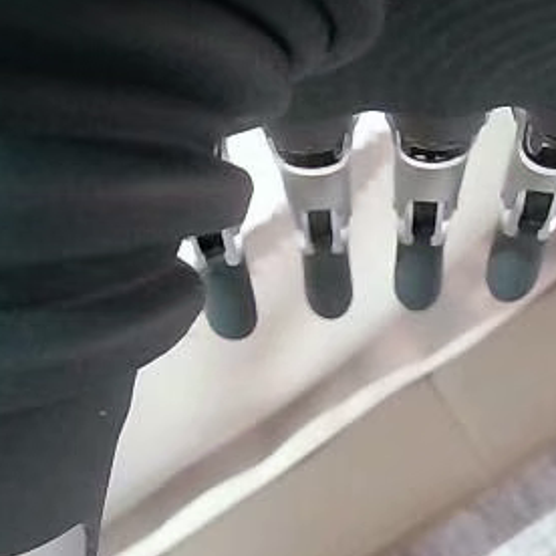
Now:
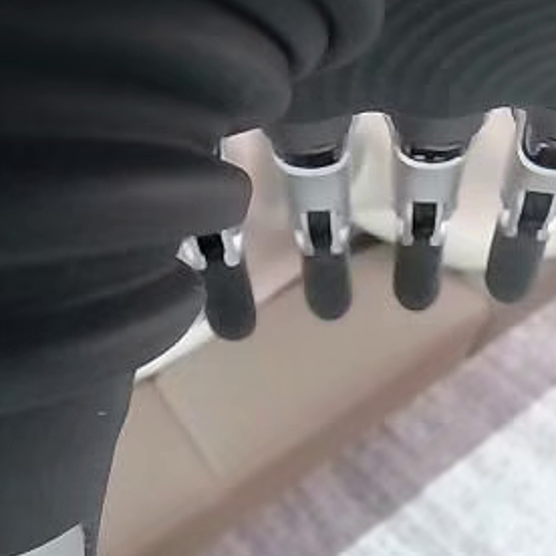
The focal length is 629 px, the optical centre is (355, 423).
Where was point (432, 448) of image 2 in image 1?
out of view
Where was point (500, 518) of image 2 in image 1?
out of view
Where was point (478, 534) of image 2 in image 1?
out of view
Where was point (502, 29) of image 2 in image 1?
on the gripper
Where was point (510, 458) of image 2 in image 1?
out of view
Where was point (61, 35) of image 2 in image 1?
on the gripper
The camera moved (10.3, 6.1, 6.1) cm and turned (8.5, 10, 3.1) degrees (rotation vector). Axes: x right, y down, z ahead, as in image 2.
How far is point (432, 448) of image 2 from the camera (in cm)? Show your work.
In image 1: out of view, so can't triangulate
Depth by eye ~ 63.9 cm
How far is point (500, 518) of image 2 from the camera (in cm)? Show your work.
In image 1: out of view, so can't triangulate
Depth by eye ~ 61.4 cm
